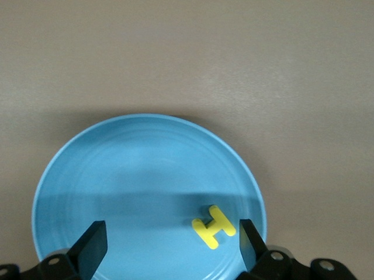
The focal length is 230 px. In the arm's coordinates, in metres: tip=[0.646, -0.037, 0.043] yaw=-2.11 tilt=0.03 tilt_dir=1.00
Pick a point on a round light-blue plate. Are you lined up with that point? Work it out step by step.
Round light-blue plate: at (87, 175)
Going straight down, the gripper lands at: (177, 200)
Offset right in the image ≈ -0.080 m
Offset up in the image ≈ 0.024 m
Image right, in the arm's axes = (cos(yaw), sin(yaw)) = (cos(-2.11), sin(-2.11)) = (-0.513, -0.858)
Image up, in the arm's axes = (-sin(yaw), cos(yaw)) = (0.858, -0.513)
Move = offset right × image right + offset up × image up = -0.080 × (-0.513, -0.858) + 0.024 × (0.858, -0.513) = (0.062, 0.056) m
Goal = tip + move = (0.646, -0.037) + (0.062, 0.056) = (0.708, 0.019) m
Length of the move = √(0.062² + 0.056²) = 0.084 m
Lined up (within 0.02 m)? 0.084 ≥ 0.02, so no
